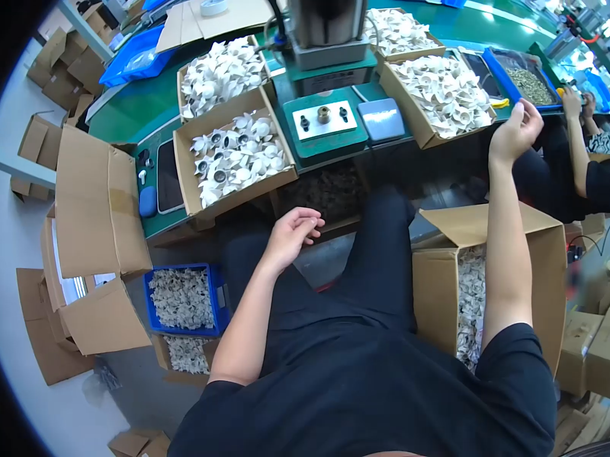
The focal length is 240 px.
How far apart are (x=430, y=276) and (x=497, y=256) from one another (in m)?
0.169

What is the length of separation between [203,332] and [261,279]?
0.893 metres

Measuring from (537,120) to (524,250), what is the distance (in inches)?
9.08

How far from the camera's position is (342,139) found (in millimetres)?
377

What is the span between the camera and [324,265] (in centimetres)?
109.5

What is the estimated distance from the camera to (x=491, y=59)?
0.384 meters

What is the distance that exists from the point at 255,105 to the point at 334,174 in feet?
2.365

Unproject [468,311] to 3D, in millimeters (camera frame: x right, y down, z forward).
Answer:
(529, 279, 601)

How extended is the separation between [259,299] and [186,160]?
0.300m

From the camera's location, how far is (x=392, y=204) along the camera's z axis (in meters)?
0.610

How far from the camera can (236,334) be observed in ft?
1.224

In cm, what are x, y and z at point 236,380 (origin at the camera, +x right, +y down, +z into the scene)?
(-12.8, 26.0, 33.4)

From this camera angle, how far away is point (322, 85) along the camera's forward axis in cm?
22.0

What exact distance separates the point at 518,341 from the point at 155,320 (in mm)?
1499

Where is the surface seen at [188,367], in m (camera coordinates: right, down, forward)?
(-0.661, 0.737, 0.994)

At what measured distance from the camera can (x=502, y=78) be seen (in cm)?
38.1

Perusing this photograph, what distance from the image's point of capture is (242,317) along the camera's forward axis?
38.5cm

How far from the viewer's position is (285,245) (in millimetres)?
414
